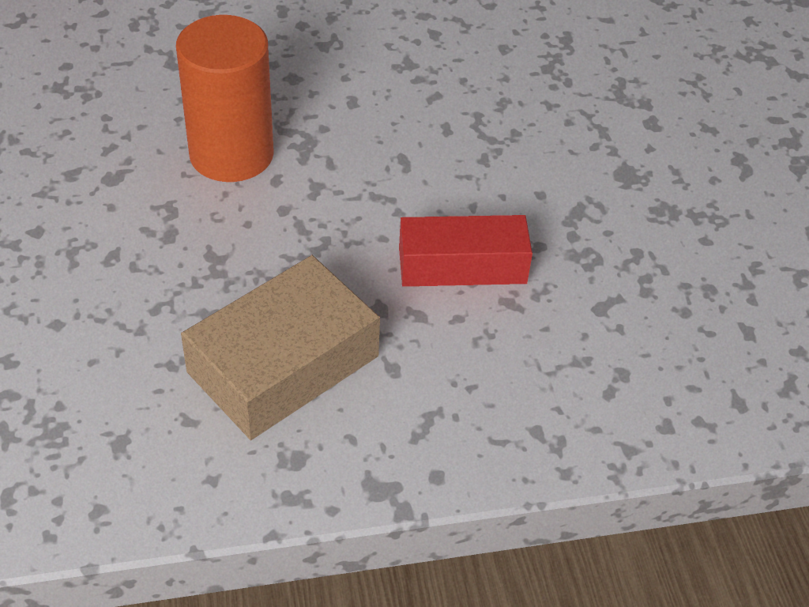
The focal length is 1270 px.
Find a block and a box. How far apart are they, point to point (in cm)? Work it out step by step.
Block: at (464, 250), depth ≈ 52.2 cm
Box: at (281, 345), depth ≈ 47.8 cm
Gap across the image ≈ 8.0 cm
Depth gap = 52.2 - 47.8 = 4.4 cm
Straight-line distance = √(gap across the image² + depth gap²) = √(8.0² + 4.4²) = 9.1 cm
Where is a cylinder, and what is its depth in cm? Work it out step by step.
Pixel: (226, 96)
Opposite edges: (220, 15), (229, 181)
Span in the image = √((229 - 220)² + (181 - 15)²) = 166 px
Real span ≈ 7.3 cm
Distance = focal length · real span / span in the image = 1270 · 7.3 / 166 = 55.8 cm
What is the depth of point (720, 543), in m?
1.25
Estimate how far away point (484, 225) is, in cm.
53.2
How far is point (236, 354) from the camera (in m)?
0.47
